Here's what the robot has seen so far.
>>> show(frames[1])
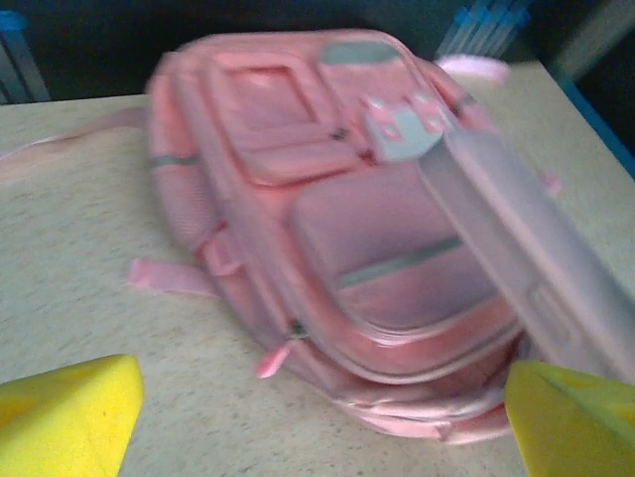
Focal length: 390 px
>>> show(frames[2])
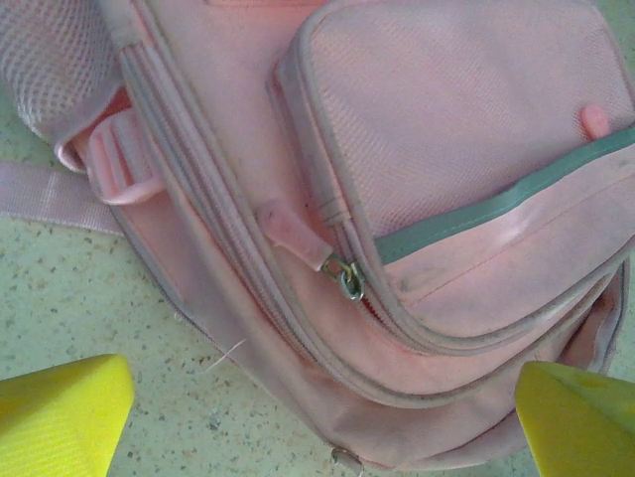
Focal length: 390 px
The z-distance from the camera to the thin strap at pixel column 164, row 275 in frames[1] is 338 mm.
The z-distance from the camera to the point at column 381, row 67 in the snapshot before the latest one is 433 mm.
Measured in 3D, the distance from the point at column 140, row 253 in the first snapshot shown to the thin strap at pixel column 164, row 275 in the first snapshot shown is 30 mm.
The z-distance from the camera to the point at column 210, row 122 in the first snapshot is 326 mm.
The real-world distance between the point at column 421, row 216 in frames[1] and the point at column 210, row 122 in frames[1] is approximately 193 mm.
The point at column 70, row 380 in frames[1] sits 77 mm from the camera.
